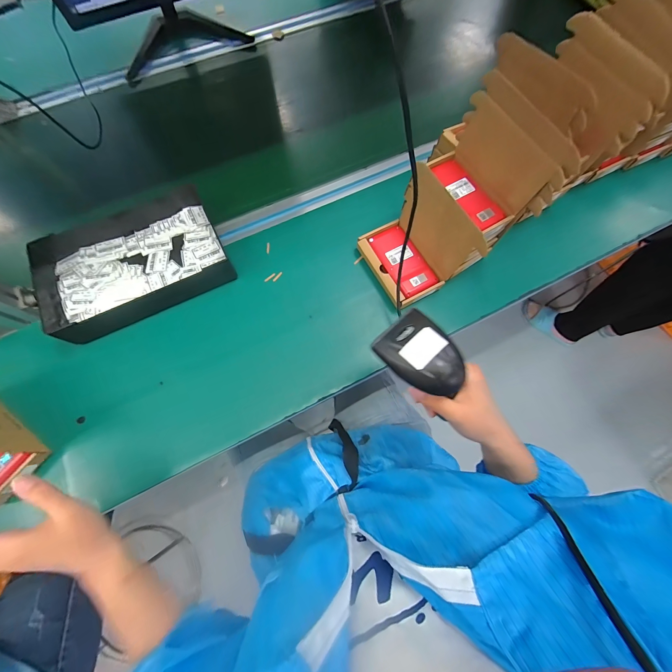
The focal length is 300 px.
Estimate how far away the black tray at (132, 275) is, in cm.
46.3
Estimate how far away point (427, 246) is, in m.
0.379
